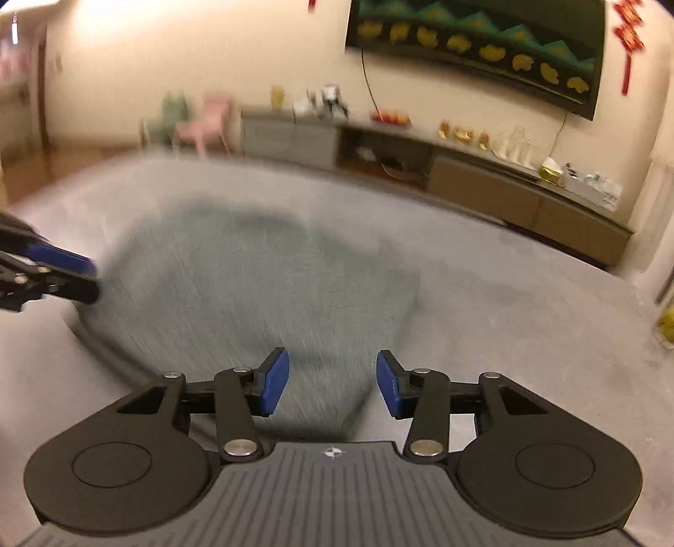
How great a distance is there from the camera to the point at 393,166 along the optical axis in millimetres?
1587

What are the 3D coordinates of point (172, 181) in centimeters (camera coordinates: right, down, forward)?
(-32.6, -19.5, 53.6)

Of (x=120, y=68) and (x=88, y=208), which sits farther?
(x=120, y=68)

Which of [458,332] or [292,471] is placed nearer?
[292,471]

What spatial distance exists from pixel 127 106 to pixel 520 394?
3.524 m

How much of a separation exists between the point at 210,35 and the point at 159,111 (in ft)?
2.828

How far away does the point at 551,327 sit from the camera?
1.013 feet

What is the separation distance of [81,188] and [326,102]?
1393mm

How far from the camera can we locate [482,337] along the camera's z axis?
287 mm

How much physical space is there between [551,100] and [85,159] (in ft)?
11.894

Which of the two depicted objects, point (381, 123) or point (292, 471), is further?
point (381, 123)

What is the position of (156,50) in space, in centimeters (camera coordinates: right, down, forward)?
(-156.3, -199.2, 182.1)

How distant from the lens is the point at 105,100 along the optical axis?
91.15 inches

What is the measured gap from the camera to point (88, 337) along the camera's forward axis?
20.3cm

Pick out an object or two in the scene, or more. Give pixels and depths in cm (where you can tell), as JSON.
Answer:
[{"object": "folded grey-green garment", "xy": [252, 286]}, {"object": "dark wall hanging", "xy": [484, 46], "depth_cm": 111.2}, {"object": "pink chair", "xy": [206, 122]}, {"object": "long low sideboard", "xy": [463, 177], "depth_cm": 131.4}]

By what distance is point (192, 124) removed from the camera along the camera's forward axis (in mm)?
2060

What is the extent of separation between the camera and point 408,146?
1583 mm

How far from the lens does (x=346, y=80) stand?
1587 mm
